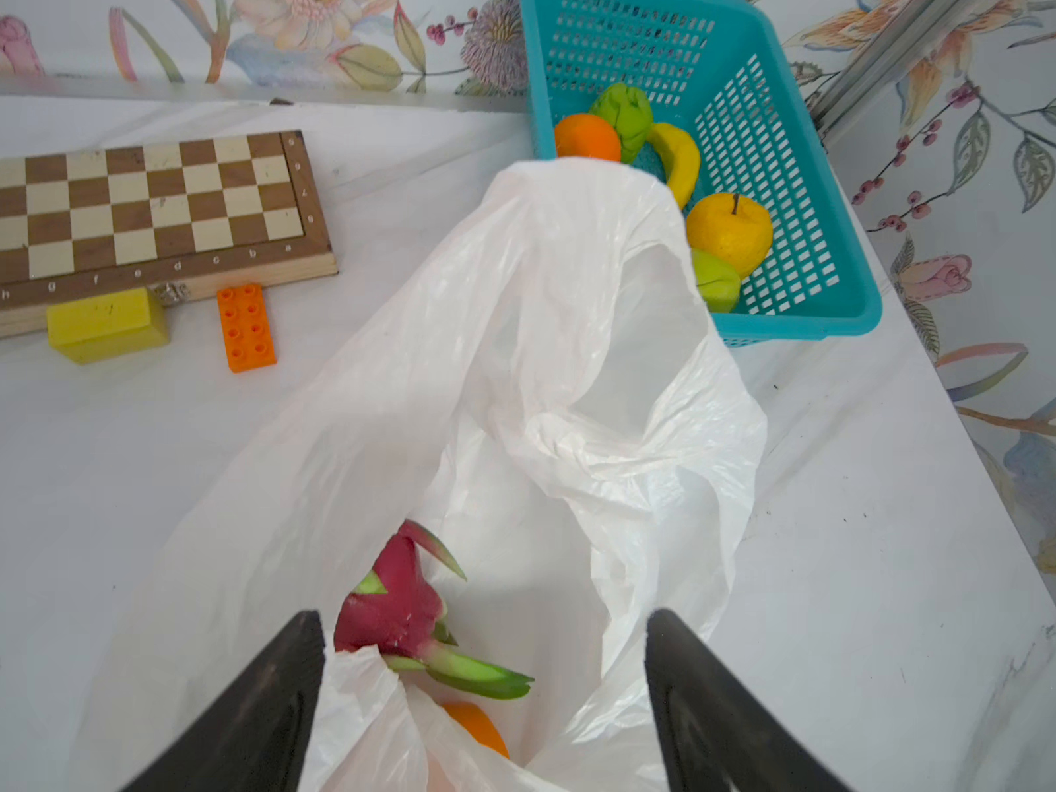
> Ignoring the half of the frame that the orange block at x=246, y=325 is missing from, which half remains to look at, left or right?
left
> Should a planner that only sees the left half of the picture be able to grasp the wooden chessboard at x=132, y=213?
yes
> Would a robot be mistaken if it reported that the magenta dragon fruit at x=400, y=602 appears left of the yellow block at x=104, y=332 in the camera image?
yes
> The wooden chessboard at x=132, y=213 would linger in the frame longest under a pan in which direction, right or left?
left
